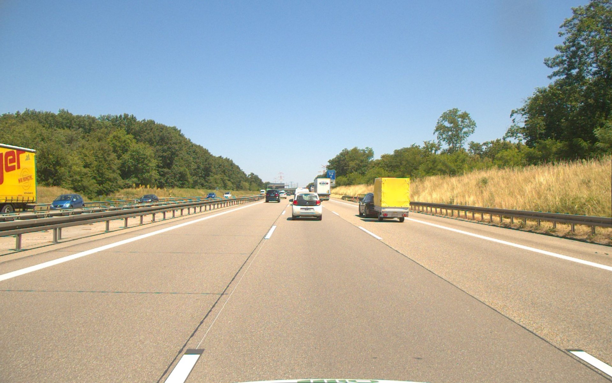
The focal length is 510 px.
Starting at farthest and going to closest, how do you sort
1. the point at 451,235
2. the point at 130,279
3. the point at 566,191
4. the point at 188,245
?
the point at 566,191
the point at 451,235
the point at 188,245
the point at 130,279

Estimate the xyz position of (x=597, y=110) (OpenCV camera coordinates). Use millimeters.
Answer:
(25745, -6654, 46231)

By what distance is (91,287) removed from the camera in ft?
26.7

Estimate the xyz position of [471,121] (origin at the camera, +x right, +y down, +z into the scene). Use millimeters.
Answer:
(23638, -9414, 75731)

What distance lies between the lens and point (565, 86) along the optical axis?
4376 cm

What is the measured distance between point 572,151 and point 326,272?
4383 centimetres

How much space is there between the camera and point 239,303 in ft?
23.5

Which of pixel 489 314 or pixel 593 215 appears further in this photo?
pixel 593 215

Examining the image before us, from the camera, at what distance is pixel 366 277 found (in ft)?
30.7

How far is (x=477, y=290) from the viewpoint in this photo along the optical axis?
8181 mm

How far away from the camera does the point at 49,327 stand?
567 cm

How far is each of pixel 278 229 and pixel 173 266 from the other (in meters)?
11.0

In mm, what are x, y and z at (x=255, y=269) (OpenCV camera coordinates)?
(-1094, 1527, 10131)

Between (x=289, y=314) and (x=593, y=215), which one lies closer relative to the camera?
(x=289, y=314)

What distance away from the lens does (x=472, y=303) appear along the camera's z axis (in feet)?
23.8

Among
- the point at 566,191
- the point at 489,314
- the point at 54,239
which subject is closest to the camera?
the point at 489,314

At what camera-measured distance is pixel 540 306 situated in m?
7.02

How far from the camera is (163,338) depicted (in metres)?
5.46

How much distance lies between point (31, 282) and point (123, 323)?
3.49 metres

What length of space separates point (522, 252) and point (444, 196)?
94.8ft

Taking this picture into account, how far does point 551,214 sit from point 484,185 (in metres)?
17.3

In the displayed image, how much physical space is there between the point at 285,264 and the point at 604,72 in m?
47.7

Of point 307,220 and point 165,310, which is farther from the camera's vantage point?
point 307,220
